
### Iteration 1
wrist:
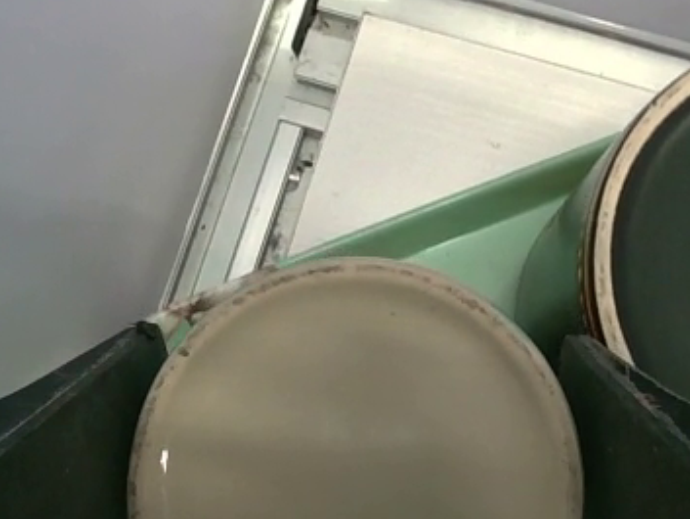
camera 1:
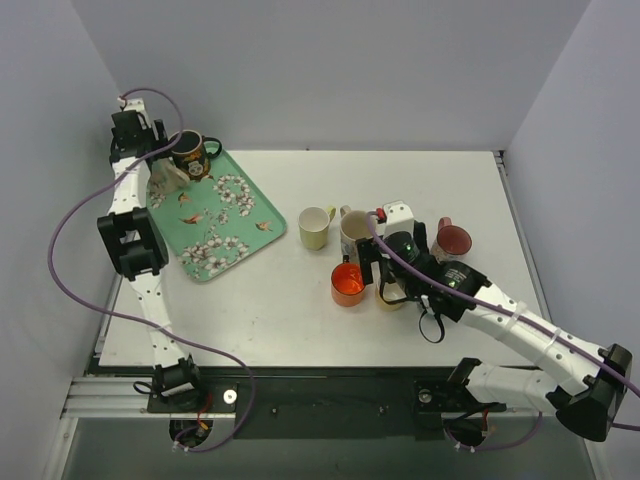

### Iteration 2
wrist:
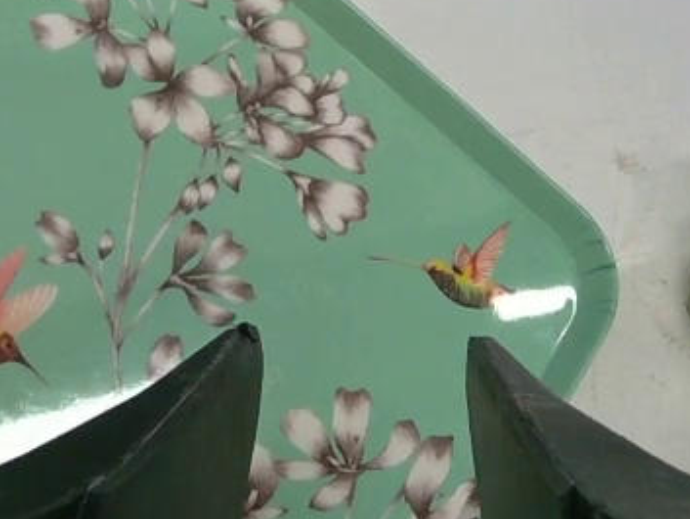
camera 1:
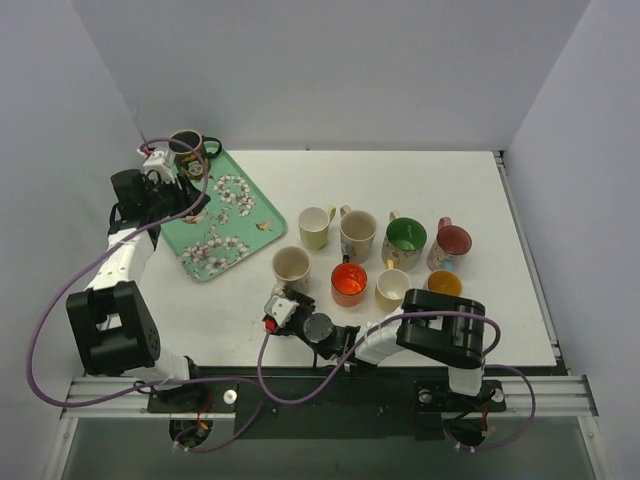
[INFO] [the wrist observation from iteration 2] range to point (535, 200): 0.373 meters.
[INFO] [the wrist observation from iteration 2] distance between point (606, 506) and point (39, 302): 0.269 meters.
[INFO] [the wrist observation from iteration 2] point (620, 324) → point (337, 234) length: 0.153 meters.
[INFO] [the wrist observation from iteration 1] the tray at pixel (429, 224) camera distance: 0.258 meters.
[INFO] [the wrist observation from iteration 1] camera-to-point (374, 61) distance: 0.281 meters.
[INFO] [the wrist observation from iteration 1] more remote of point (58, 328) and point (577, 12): Point (577, 12).
